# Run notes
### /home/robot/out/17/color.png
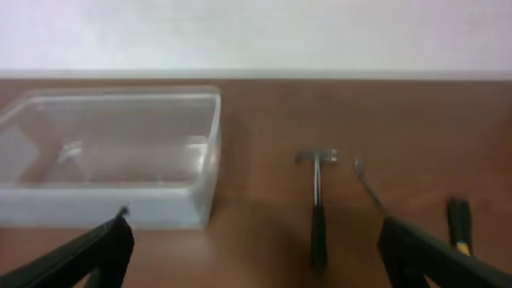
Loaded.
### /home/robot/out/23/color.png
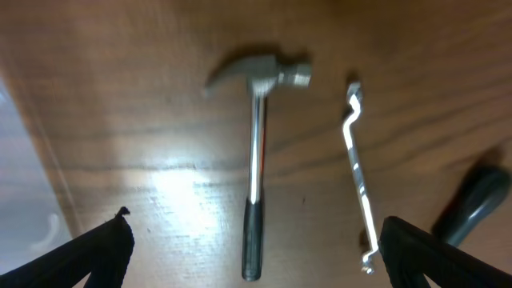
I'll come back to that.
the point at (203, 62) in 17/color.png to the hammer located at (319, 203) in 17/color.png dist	41 cm.
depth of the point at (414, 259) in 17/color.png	7 cm.
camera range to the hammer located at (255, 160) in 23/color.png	19 cm.
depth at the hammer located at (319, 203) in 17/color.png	36 cm.
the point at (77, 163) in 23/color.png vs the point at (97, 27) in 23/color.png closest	The point at (97, 27) in 23/color.png.
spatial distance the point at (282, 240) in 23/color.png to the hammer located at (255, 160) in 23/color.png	8 cm.
